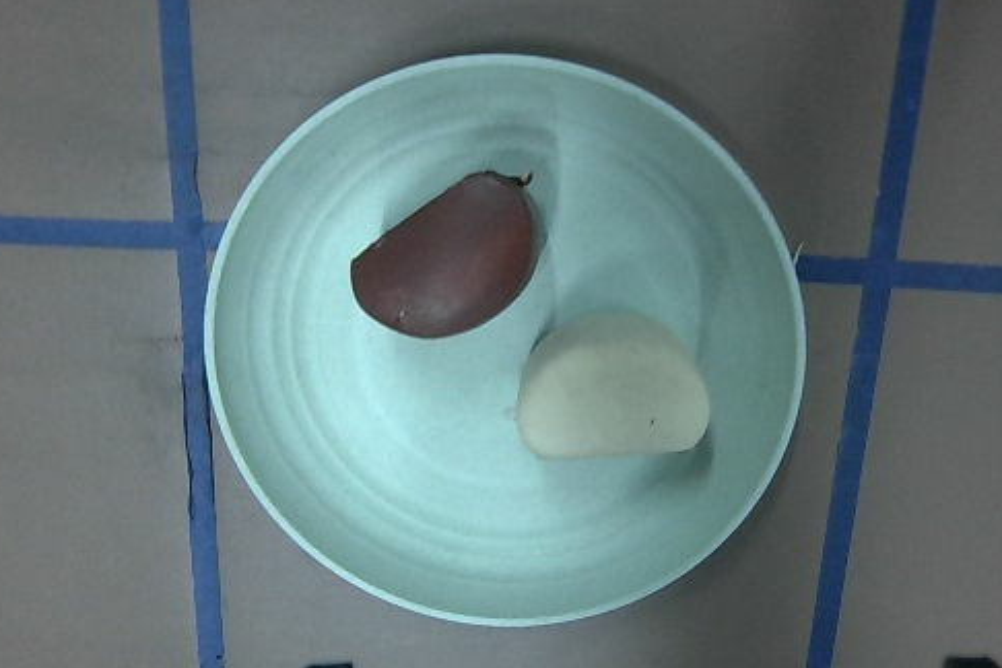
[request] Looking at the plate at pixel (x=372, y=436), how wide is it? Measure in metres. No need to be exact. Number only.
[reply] 0.20
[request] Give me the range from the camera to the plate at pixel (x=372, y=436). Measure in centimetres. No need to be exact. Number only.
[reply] 35
